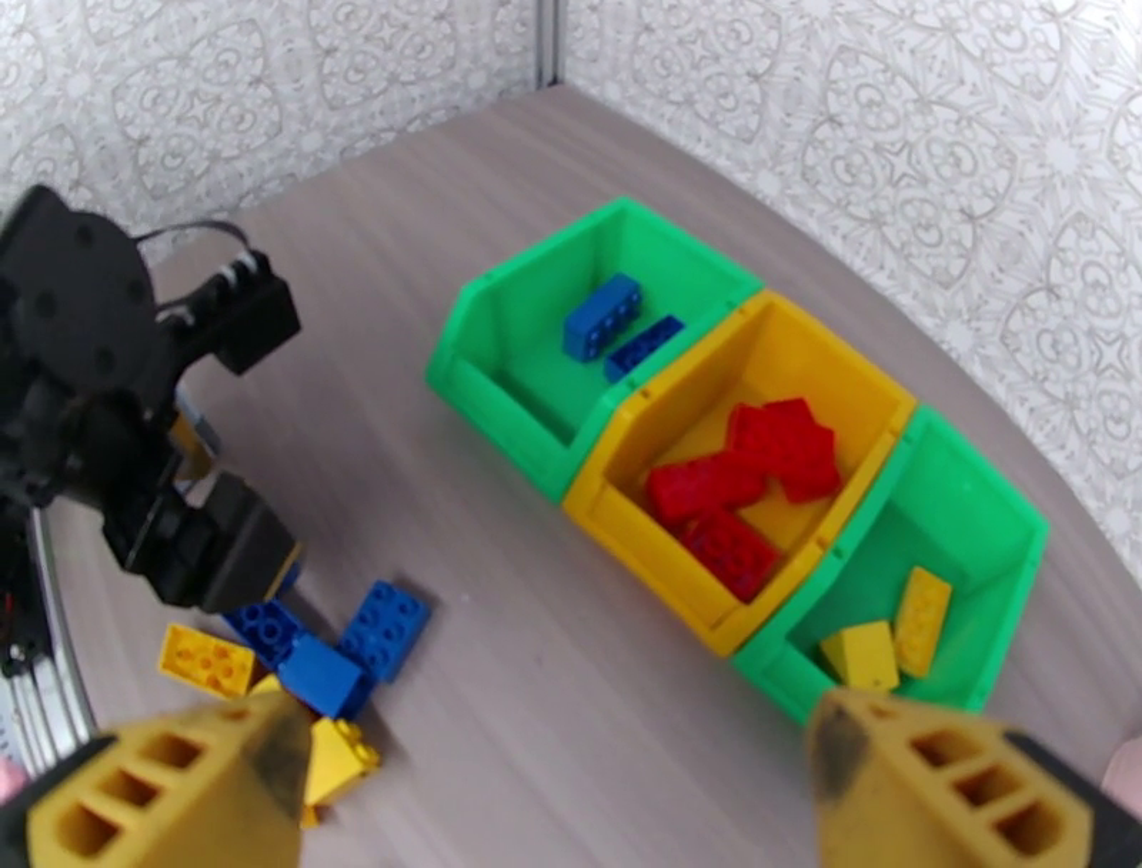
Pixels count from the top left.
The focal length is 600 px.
**Regardless of apparent size in the photo, which is smaller, the red studded plastic brick at x=684, y=490 or the green plastic bin at x=521, y=309?
(A) the red studded plastic brick (B) the green plastic bin**
A

**How should the red studded plastic brick at x=684, y=490 be displaced, using the camera's left/right, up/down and forward/back directions, so that it sits where the yellow rectangular open-top plastic bin at x=771, y=354 is?
(A) 7 cm to the right, 8 cm up and 4 cm forward (B) 7 cm to the right, 8 cm down and 4 cm forward (C) 7 cm to the left, 8 cm down and 4 cm forward (D) 7 cm to the left, 8 cm up and 4 cm forward**
A

**Locate the yellow rectangular open-top plastic bin at x=771, y=354 first; is the green plastic bin at x=521, y=309 on its left or right side in the image?
(A) left (B) right**
A

**Down or up: in the picture, where is the green plastic bin at x=521, y=309 compared with the red studded plastic brick at x=684, y=490?
(A) up (B) down**
A

